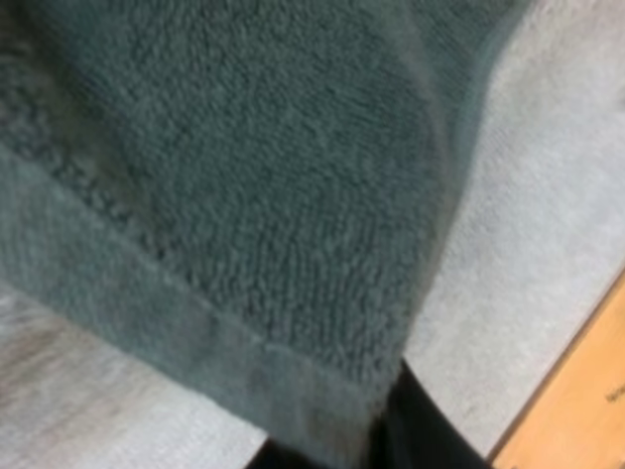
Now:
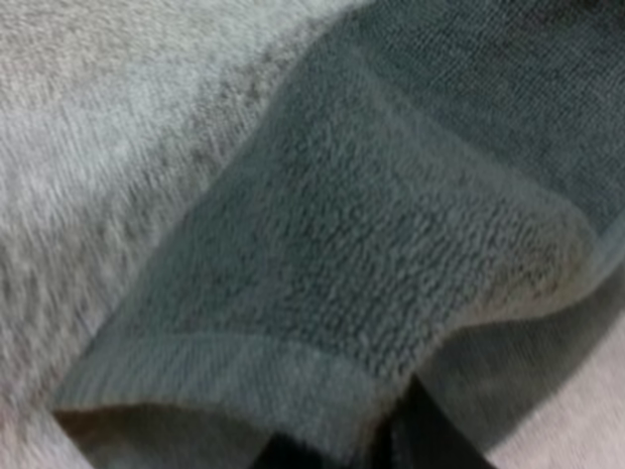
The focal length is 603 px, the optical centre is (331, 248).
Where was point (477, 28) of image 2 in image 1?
out of view
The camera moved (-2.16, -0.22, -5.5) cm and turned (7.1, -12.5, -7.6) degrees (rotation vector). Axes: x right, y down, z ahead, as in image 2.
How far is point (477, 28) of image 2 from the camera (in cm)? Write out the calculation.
Match in image 1: out of view, so can't triangulate
Depth ≈ 16.6 cm
